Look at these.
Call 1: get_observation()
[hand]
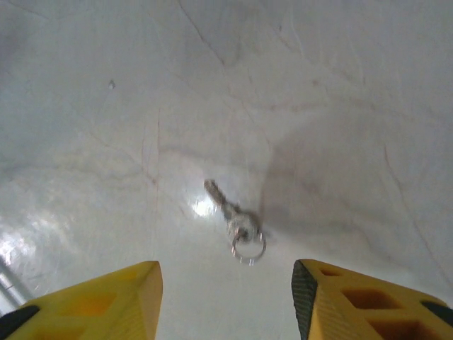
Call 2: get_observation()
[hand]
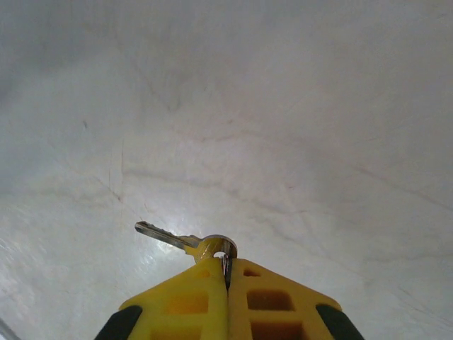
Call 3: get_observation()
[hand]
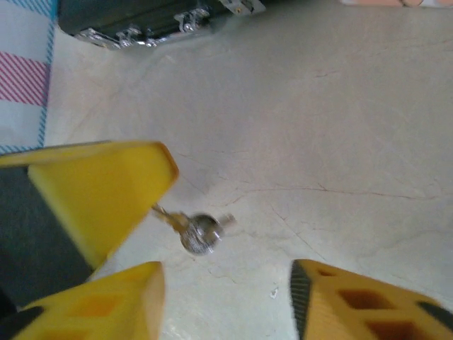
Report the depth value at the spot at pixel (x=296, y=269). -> around 8.7 centimetres
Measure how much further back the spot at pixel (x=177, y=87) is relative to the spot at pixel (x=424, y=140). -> around 13.2 centimetres
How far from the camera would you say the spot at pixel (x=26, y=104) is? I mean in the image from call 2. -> around 19.6 centimetres
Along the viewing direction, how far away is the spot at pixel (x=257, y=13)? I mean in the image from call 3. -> around 22.9 centimetres
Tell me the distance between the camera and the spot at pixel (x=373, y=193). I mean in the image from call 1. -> around 10.6 centimetres
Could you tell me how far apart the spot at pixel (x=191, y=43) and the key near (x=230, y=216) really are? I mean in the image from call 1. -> around 8.0 centimetres
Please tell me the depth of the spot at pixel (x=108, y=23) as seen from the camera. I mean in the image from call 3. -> around 27.5 centimetres
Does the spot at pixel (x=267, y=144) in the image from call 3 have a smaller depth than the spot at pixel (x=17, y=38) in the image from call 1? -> nope
